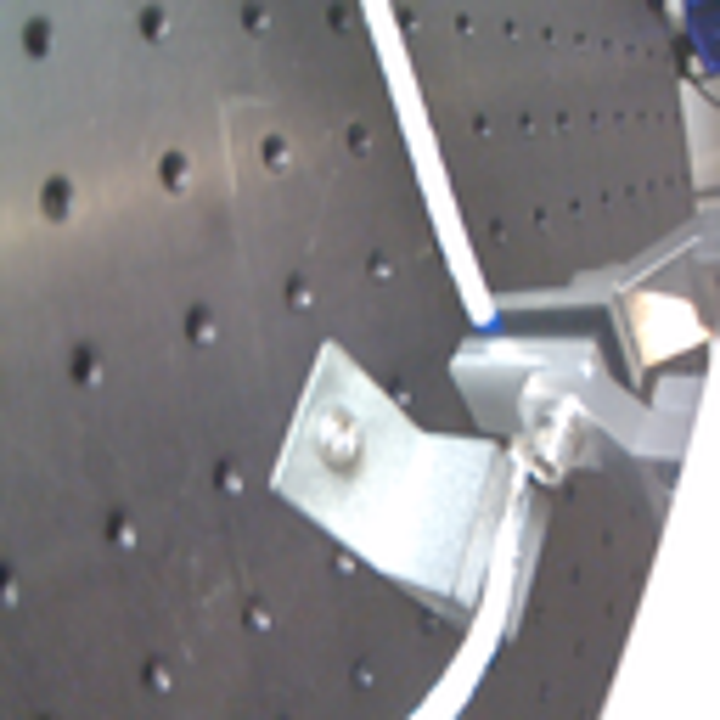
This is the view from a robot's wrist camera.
The depth of the surface at (368,171) minus the depth of the surface at (81,402) comes out to four centimetres.
Out of the bracket near (396,486) and the surface at (120,317), closest to the camera is the surface at (120,317).
In camera coordinates, the surface at (649,132) has a depth of twenty-five centimetres.
